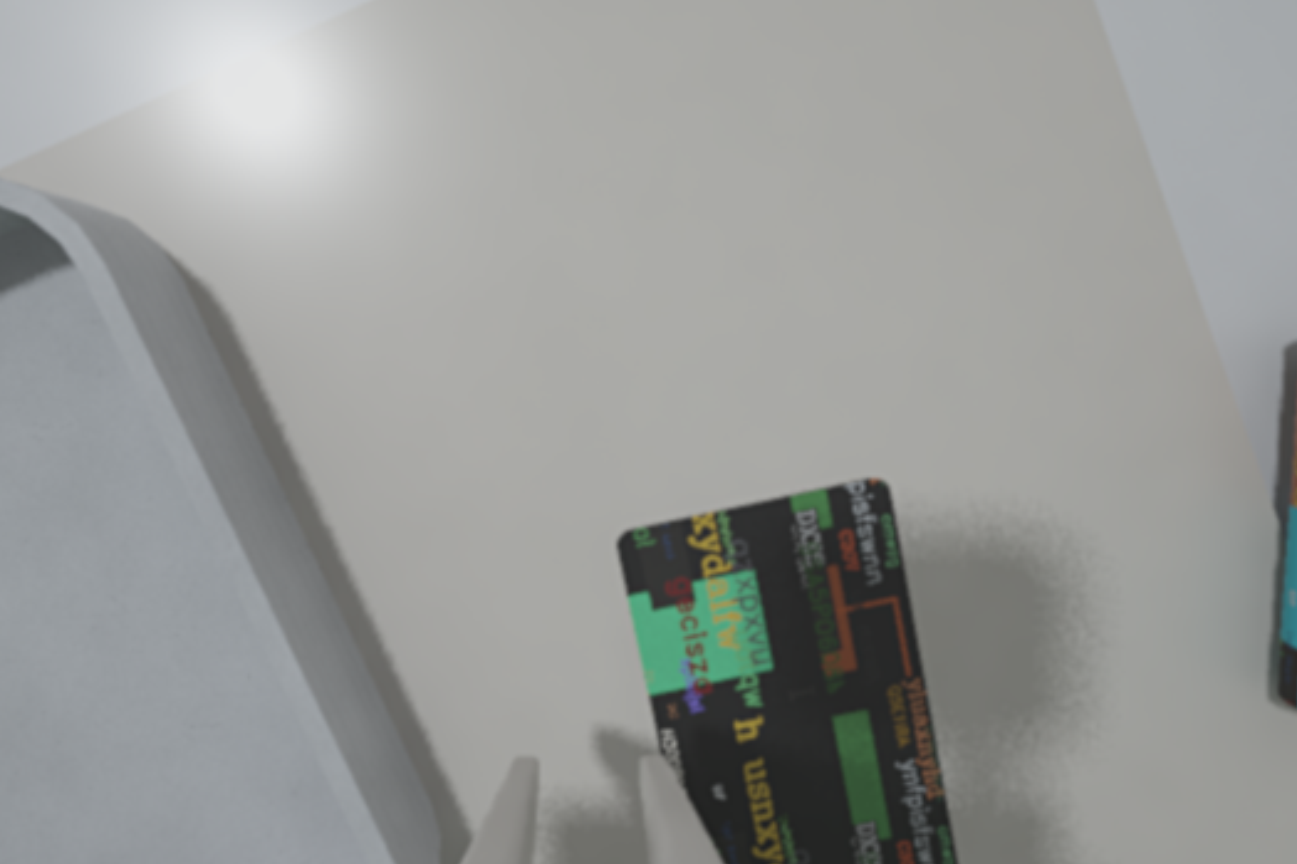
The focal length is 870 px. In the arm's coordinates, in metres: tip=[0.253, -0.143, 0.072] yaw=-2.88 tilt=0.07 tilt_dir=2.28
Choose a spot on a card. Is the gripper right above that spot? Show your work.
Card: pixel (795, 696)
Where the gripper would land: (582, 677)
Error right in the image ≈ 0.041 m
Error up in the image ≈ -0.005 m
Image right, in the arm's axes = (cos(yaw), sin(yaw)) = (cos(-2.88), sin(-2.88)) = (-0.966, -0.259)
Image up, in the arm's axes = (-sin(yaw), cos(yaw)) = (0.259, -0.966)
Move = error right * image right + error up * image up = 0.041 * (-0.966, -0.259) + (-0.005) * (0.259, -0.966) = (-0.041, -0.006) m
New position = tip + move = (0.253, -0.143) + (-0.041, -0.006) = (0.212, -0.149) m
Distance to move = sqrt((-0.041)^2 + (-0.006)^2) = 0.041 m
Lined up (within 0.02 m)? 0.041 >= 0.02, so no
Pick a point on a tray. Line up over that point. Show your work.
Tray: pixel (53, 647)
Where the gripper would land: (582, 677)
Error right in the image ≈ -0.102 m
Error up in the image ≈ 0.010 m
Image right, in the arm's axes = (cos(yaw), sin(yaw)) = (cos(-2.88), sin(-2.88)) = (-0.966, -0.259)
Image up, in the arm's axes = (-sin(yaw), cos(yaw)) = (0.259, -0.966)
Move = error right * image right + error up * image up = -0.102 * (-0.966, -0.259) + 0.010 * (0.259, -0.966) = (0.101, 0.017) m
New position = tip + move = (0.253, -0.143) + (0.101, 0.017) = (0.354, -0.126) m
Distance to move = sqrt(0.101^2 + 0.017^2) = 0.102 m
Already lined up (within 0.02 m)? 0.102 >= 0.02, so no
